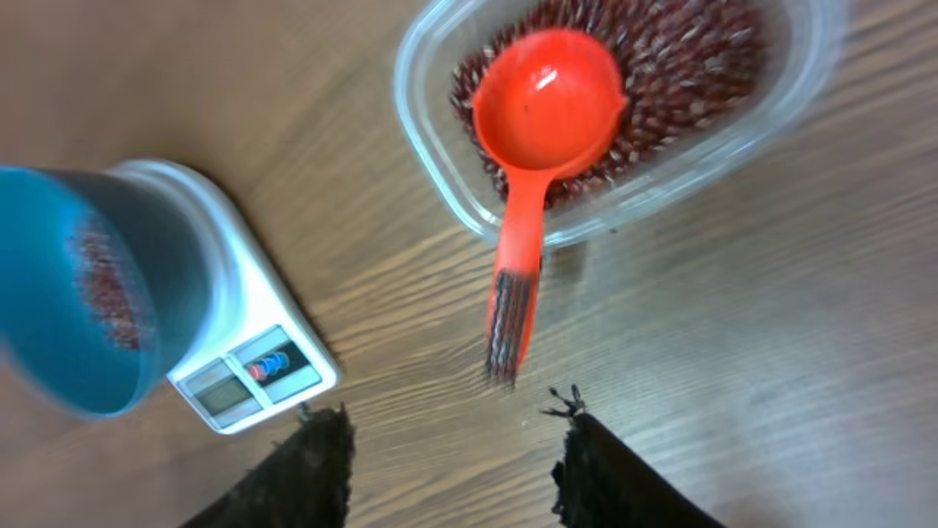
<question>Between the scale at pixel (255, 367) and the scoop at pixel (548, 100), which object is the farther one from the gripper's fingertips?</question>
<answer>The scale.</answer>
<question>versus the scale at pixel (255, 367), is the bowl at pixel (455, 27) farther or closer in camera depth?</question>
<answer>Closer.</answer>
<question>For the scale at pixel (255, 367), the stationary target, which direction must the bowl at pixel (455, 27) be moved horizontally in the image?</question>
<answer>Left.</answer>
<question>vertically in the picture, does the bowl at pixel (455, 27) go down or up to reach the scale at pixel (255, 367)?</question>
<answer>Down.</answer>
